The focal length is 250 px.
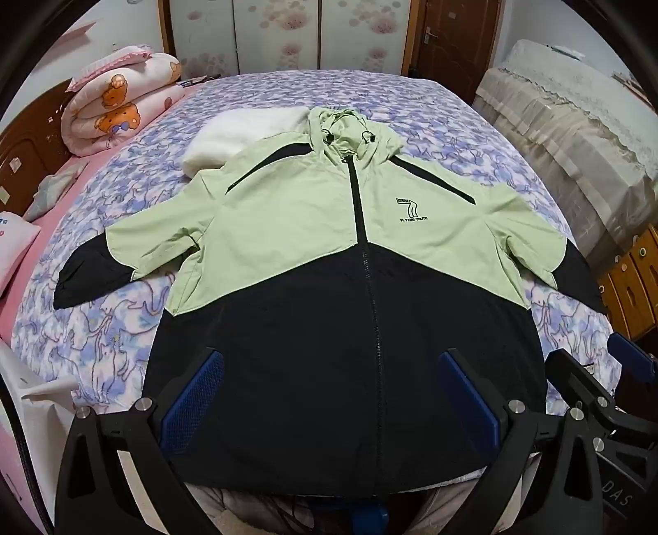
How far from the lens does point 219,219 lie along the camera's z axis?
1.215 feet

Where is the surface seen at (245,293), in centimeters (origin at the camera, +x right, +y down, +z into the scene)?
(-10.8, 1.8, 32.2)

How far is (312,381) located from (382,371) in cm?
8.0

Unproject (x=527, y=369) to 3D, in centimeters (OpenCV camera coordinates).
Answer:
(28.7, 12.9, 26.3)

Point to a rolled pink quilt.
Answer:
(115, 103)

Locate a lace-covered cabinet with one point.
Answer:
(576,124)

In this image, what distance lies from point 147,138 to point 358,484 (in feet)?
3.572

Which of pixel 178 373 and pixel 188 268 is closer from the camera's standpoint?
pixel 178 373

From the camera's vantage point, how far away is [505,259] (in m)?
0.361

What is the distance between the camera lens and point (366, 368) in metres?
0.273

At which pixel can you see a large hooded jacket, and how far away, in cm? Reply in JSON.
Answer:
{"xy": [296, 231], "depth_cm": 38.4}

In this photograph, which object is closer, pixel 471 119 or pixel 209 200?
pixel 209 200

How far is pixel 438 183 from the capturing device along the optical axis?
46.2cm

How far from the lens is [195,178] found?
440mm

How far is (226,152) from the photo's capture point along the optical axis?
1.497 feet

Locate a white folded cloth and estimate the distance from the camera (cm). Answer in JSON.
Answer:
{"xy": [239, 140], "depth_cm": 47.2}

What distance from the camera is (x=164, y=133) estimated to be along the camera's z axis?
0.656 m

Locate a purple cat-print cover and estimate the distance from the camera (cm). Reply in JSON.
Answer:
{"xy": [473, 136], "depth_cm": 63.9}

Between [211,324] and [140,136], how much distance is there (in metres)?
0.877

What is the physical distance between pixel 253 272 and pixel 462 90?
3.136 meters

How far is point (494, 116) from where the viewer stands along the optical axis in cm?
115.9

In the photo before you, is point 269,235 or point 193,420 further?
point 269,235
